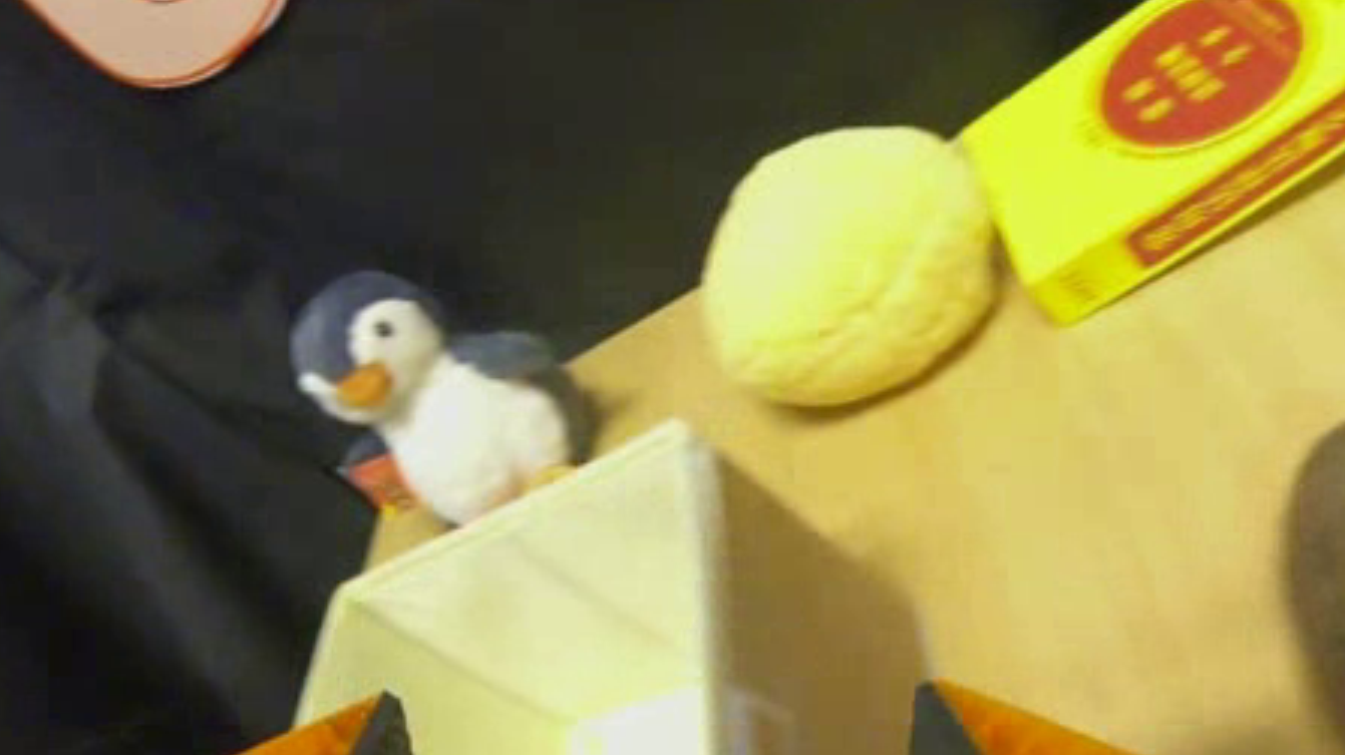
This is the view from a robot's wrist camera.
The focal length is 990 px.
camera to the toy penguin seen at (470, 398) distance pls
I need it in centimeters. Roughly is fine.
Roughly 61 cm from the viewpoint.
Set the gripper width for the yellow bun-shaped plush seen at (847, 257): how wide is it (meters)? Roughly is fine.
My estimate is 0.15 m.
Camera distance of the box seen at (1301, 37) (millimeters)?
405 mm.
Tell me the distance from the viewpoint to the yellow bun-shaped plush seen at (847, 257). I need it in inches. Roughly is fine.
18 in from the camera.
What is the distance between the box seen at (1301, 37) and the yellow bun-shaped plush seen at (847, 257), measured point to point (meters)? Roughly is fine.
About 0.27 m, straight-line.
